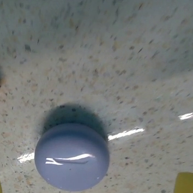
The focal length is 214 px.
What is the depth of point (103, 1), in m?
0.112
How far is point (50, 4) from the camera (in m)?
0.113
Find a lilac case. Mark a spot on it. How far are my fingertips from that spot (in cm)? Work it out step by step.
Where the fingertips would meet: at (87, 183), depth ≈ 9.3 cm
Lilac case: at (71, 156), depth ≈ 12.9 cm
Forward = object depth − fingertip depth = 12.9 − 9.3 = 3.6 cm
Right of the fingertips ≈ -0.9 cm
Down from the fingertips ≈ -0.3 cm
Distance = √(forward² + right² + down²) = √(3.6² + (-0.9)² + (-0.3)²) = 3.7 cm
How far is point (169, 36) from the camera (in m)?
0.117
